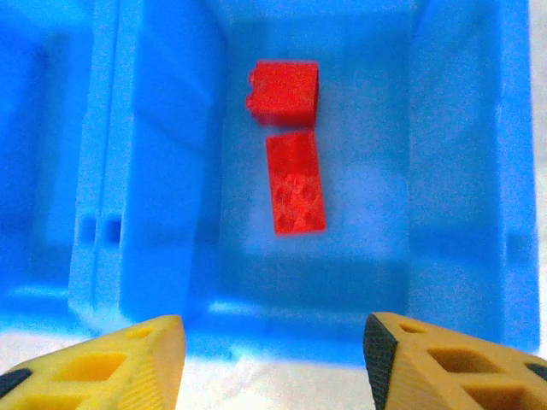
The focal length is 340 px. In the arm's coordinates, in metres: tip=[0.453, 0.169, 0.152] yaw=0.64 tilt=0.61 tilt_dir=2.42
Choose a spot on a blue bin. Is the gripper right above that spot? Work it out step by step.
Blue bin: at (424, 130)
Spot straight below the gripper: (303, 286)
Error right in the picture: about 0.073 m
Error up in the picture: about 0.091 m
Picture right, in the arm's axes = (cos(yaw), sin(yaw)) = (cos(0.64), sin(0.64)) = (0.802, 0.597)
Picture up, in the arm's axes = (-sin(yaw), cos(yaw)) = (-0.597, 0.802)
Move = error right * picture right + error up * picture up = 0.073 * (0.802, 0.597) + 0.091 * (-0.597, 0.802) = (0.004, 0.117) m
Goal = tip + move = (0.453, 0.169) + (0.004, 0.117) = (0.457, 0.286) m
Distance to move = sqrt(0.004^2 + 0.117^2) = 0.117 m
Lined up (within 0.02 m)? 0.117 >= 0.02, so no
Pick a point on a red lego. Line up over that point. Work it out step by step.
Red lego: at (282, 100)
Spot straight below the gripper: (303, 286)
Error right in the picture: about -0.008 m
Error up in the picture: about 0.115 m
Picture right, in the arm's axes = (cos(yaw), sin(yaw)) = (cos(0.64), sin(0.64)) = (0.802, 0.597)
Picture up, in the arm's axes = (-sin(yaw), cos(yaw)) = (-0.597, 0.802)
Move = error right * picture right + error up * picture up = -0.008 * (0.802, 0.597) + 0.115 * (-0.597, 0.802) = (-0.075, 0.087) m
Goal = tip + move = (0.453, 0.169) + (-0.075, 0.087) = (0.378, 0.256) m
Distance to move = sqrt((-0.075)^2 + 0.087^2) = 0.115 m
Already lined up (within 0.02 m)? 0.115 >= 0.02, so no
